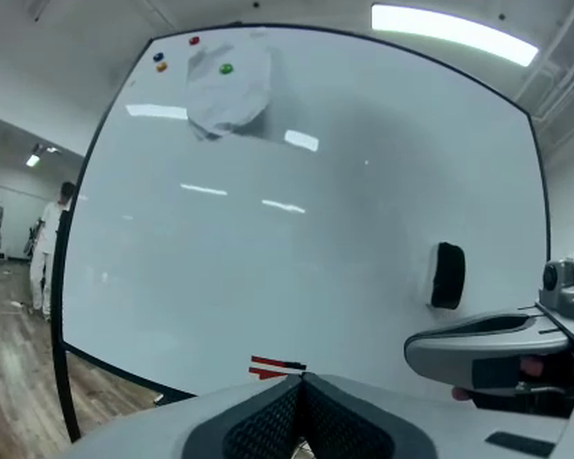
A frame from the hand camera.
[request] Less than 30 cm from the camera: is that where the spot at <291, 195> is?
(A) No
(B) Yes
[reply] A
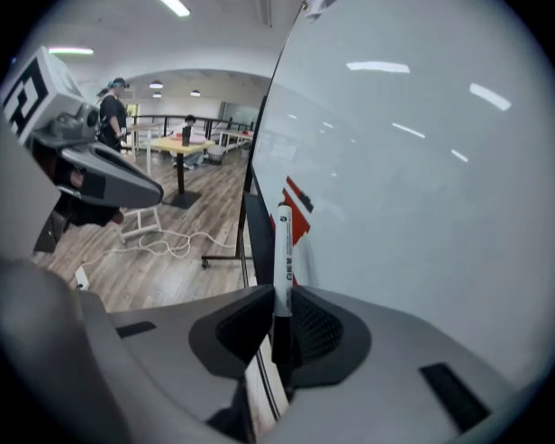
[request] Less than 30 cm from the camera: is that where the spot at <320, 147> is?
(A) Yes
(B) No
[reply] A
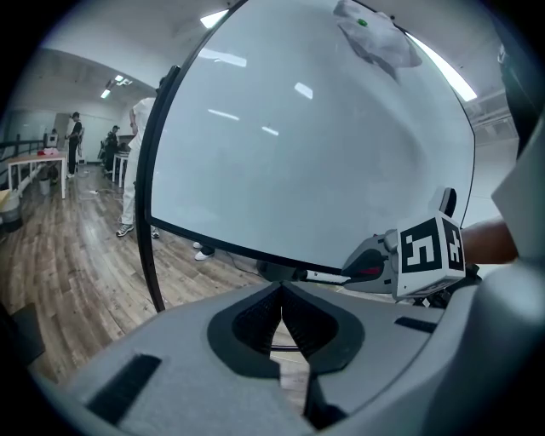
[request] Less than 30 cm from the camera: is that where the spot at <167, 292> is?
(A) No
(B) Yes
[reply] A
